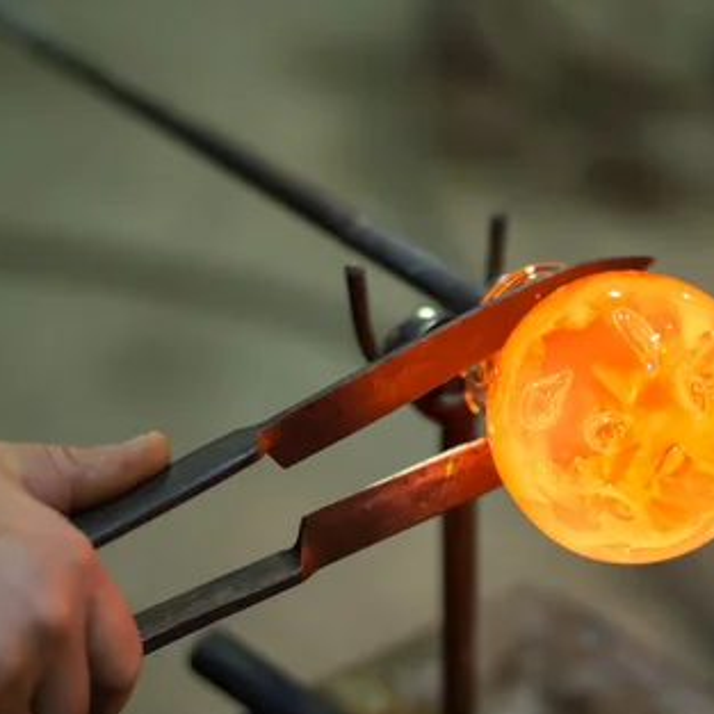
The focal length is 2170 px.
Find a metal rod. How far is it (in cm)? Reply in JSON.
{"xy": [461, 585], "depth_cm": 88.1}
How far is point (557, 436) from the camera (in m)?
0.680
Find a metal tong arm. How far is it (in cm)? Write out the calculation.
Location: (338, 404)
Edges: (87, 532), (648, 258)
Size in the image = √((648 − 87)² + (532 − 258)²) = 624 px
Actual size ≈ 19.5 cm
Depth = focal length × actual size / size in the image = 2170 × 19.5 / 624 = 67.8 cm
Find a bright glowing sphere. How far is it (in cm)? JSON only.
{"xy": [630, 416], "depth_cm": 68.0}
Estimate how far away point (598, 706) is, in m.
0.972
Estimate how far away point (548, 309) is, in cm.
67.3
